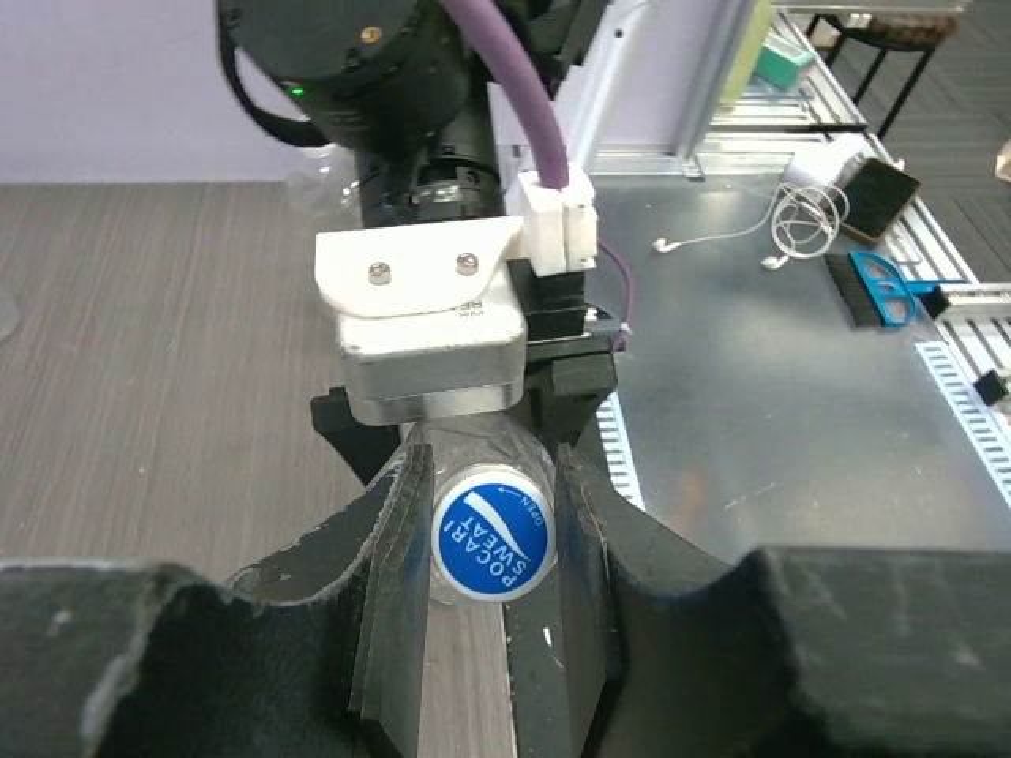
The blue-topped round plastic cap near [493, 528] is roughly 1.8 cm across.
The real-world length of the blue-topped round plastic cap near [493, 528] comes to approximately 2.5 cm.
